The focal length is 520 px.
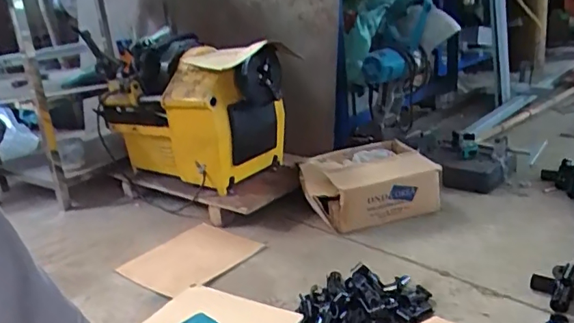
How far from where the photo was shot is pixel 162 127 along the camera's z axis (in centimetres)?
168.4

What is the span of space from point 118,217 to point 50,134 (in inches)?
15.77

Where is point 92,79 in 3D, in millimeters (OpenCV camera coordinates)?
(-708, -297, 1881)

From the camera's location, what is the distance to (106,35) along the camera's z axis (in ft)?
8.081

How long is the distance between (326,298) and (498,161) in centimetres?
83.4

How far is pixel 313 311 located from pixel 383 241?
0.344 meters

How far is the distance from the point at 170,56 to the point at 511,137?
131.5 centimetres

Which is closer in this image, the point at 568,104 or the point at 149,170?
the point at 149,170

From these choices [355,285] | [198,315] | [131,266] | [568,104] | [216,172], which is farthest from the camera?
[568,104]

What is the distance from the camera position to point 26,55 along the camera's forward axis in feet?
5.553

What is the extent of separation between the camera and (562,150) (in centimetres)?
200.8

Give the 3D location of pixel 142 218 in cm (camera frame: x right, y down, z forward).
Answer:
(-48.8, 19.3, 174.2)

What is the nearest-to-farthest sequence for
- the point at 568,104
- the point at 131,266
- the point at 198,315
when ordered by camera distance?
the point at 198,315, the point at 131,266, the point at 568,104

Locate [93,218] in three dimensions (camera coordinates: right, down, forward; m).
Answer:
(-0.666, 0.196, 1.776)

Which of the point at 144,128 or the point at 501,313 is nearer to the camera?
the point at 501,313

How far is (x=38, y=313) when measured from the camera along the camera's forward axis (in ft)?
0.988

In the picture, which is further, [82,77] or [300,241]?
[82,77]

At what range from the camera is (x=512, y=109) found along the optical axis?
2.190 meters

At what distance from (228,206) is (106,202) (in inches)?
22.01

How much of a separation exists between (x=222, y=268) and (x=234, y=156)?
34.2 cm

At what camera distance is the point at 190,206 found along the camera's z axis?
1654 mm

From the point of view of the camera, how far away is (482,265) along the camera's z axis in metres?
1.197

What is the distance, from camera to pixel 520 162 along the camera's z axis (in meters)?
1.571
